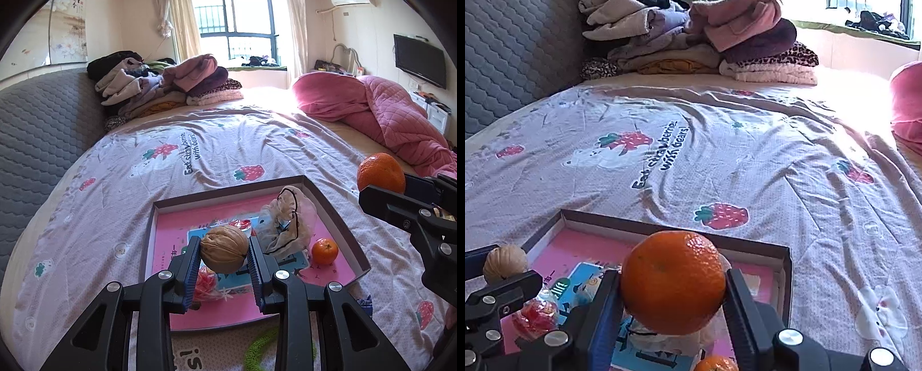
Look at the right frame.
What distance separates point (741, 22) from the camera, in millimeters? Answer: 1033 mm
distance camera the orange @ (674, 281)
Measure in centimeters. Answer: 9.9 cm
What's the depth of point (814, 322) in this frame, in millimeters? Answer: 277 mm
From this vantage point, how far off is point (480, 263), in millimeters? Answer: 163 mm
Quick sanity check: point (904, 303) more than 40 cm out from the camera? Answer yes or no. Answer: no
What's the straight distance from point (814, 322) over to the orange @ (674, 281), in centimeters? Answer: 24.3 cm
